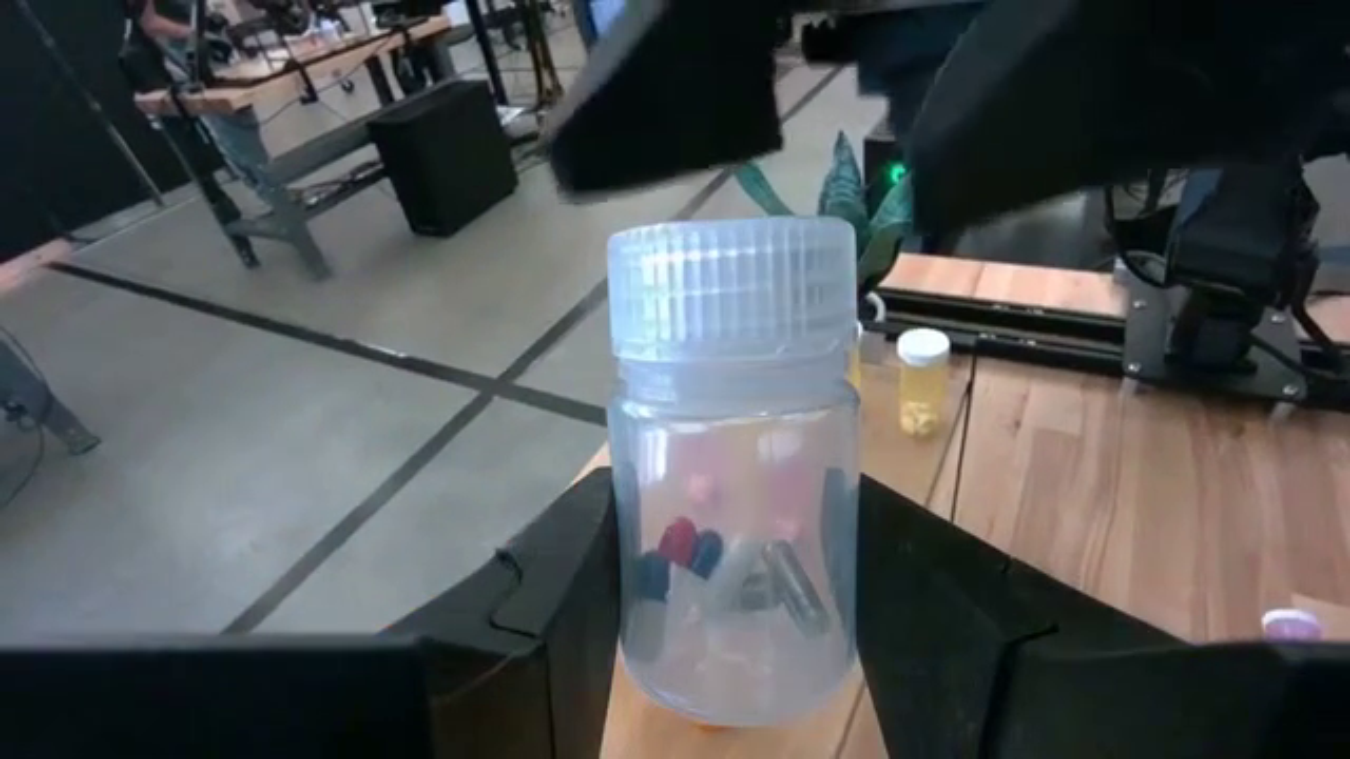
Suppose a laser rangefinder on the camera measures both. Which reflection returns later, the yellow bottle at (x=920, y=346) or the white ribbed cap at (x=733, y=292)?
the yellow bottle
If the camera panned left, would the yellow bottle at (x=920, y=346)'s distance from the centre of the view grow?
yes
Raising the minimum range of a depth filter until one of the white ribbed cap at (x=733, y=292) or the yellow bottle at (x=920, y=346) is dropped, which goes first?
the white ribbed cap
